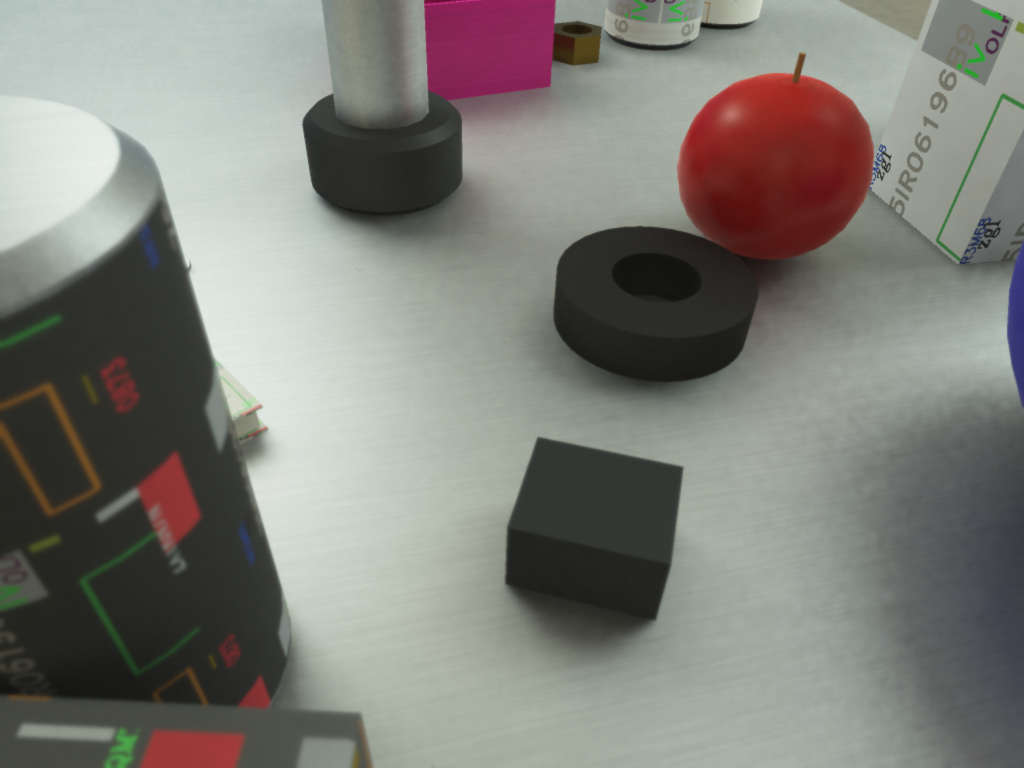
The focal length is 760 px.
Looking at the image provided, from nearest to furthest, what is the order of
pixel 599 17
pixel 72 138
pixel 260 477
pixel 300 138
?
pixel 72 138
pixel 260 477
pixel 300 138
pixel 599 17

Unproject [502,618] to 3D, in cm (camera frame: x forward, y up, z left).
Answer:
(18.9, -5.8, 0.2)

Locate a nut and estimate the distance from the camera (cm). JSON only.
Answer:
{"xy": [576, 43], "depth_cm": 48.4}

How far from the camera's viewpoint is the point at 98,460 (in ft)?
0.334

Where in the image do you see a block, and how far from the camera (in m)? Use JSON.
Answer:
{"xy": [594, 527], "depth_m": 0.182}

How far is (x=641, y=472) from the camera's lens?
195 millimetres

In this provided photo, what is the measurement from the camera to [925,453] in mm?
237

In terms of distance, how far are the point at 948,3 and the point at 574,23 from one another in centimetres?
25.2

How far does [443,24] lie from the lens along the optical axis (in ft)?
1.361

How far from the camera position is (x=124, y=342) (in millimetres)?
99

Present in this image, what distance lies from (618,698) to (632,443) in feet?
0.272

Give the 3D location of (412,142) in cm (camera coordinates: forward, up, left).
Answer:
(31.9, 10.1, 4.2)

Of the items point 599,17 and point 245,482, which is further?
point 599,17

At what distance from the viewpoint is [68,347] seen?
0.092 metres

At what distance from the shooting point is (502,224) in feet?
1.103

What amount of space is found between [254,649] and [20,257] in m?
0.096

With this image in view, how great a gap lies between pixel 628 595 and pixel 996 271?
240mm

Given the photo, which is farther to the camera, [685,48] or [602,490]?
[685,48]

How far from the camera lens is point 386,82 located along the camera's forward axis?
31.2cm
